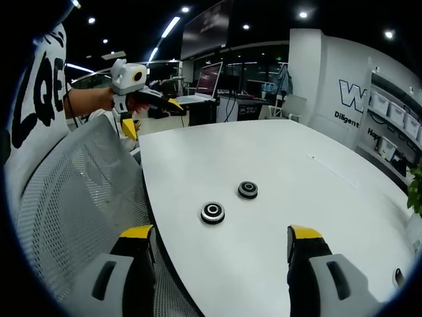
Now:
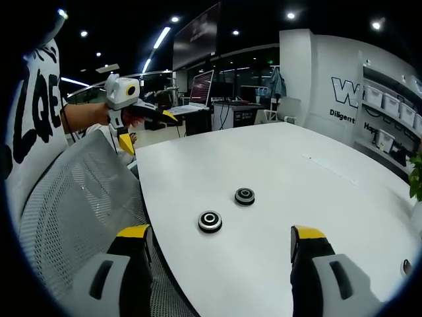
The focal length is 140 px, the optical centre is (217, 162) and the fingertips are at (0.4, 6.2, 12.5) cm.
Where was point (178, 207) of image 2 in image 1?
[181, 196]
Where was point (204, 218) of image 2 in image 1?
[207, 209]
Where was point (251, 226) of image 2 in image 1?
[253, 220]
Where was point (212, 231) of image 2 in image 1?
[214, 222]
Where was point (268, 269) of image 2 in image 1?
[267, 265]
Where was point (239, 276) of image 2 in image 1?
[239, 270]
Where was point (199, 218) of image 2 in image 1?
[202, 208]
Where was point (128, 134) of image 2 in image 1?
[132, 119]
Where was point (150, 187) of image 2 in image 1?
[153, 176]
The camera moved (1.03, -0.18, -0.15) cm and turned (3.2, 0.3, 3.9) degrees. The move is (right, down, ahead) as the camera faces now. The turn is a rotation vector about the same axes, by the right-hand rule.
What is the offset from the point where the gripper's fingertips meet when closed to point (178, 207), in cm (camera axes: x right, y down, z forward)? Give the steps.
In image 1: (181, 196)
Lens distortion: small
Corrected for the turn = (181, 196) rotated by (-3.2, -0.3, -3.9) degrees = (182, 207)
Shift in x = 182 - 178 = 4 px, too small to triangulate
Estimated depth ≈ 27.6 cm
Right of the camera ≈ -8.2 cm
Down from the camera ≈ 9.4 cm
From the fingertips = (right, down, depth) - fingertips = (-8.2, 9.4, 27.6) - (0.4, 6.2, 12.5) = (-8.6, 3.2, 15.1) cm
Would closing now pinch that exact spot? no
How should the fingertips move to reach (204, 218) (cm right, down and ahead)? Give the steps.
In image 1: (207, 209)
Lens distortion: small
Corrected for the turn = (207, 209) rotated by (-3.2, -0.3, -3.9) degrees = (210, 219)
Shift in x = 210 - 204 = 6 px, too small to triangulate
Estimated depth ≈ 23.2 cm
Right of the camera ≈ -2.3 cm
Down from the camera ≈ 9.9 cm
From the fingertips = (right, down, depth) - fingertips = (-2.3, 9.9, 23.2) - (0.4, 6.2, 12.5) = (-2.7, 3.7, 10.7) cm
Would closing now pinch that exact spot? no
